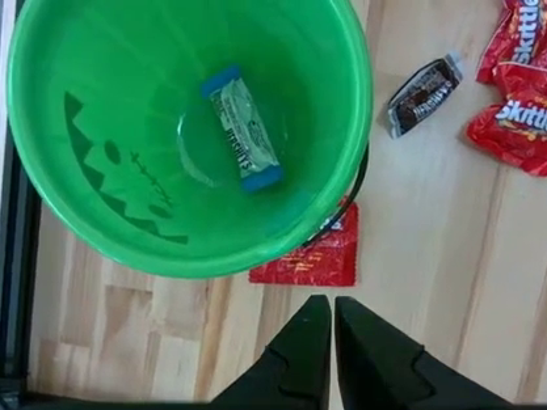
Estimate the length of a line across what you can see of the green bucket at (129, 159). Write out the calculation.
Real size: about 16.3 cm
Edge pixels: (15, 138), (366, 138)
Apparent size = 366 - 15 = 351 px
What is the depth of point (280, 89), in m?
0.301
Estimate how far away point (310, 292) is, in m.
0.340
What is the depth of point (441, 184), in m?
0.329
